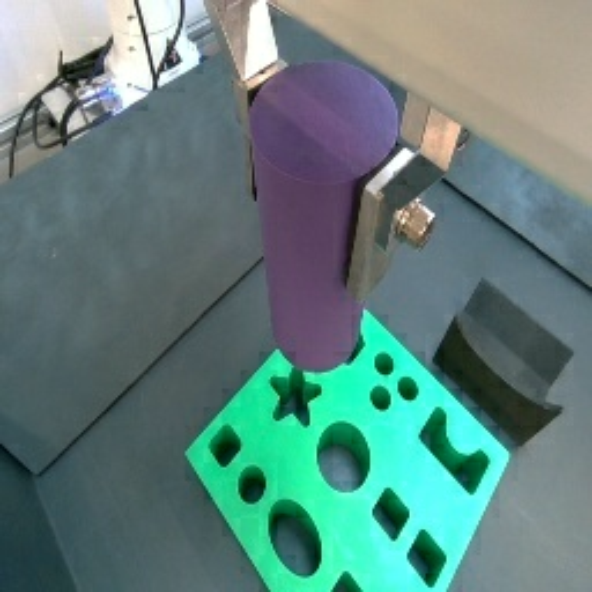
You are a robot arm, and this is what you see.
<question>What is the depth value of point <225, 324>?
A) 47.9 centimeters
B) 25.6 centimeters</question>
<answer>A</answer>
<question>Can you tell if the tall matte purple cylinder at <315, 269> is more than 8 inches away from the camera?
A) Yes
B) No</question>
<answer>B</answer>
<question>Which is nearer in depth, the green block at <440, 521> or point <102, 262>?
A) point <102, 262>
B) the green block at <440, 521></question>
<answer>B</answer>
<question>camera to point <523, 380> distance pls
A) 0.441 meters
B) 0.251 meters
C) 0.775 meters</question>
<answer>A</answer>
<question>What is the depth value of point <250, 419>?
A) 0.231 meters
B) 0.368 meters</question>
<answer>B</answer>
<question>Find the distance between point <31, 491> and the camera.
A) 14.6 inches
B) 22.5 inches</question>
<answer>A</answer>
